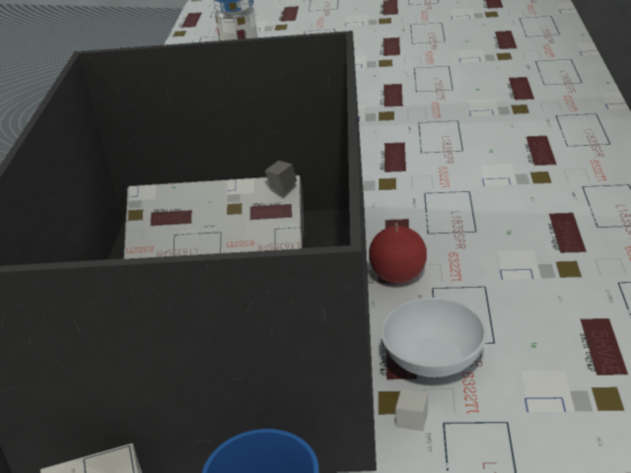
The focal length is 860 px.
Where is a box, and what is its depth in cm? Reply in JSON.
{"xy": [213, 218], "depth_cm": 91.3}
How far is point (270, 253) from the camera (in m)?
0.579
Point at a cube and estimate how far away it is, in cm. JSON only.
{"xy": [281, 175], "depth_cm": 89.2}
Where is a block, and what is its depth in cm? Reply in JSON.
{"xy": [412, 410], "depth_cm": 71.6}
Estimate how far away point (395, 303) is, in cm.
87.0
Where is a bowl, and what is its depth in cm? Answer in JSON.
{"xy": [434, 336], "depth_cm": 81.7}
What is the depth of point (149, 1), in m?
4.459
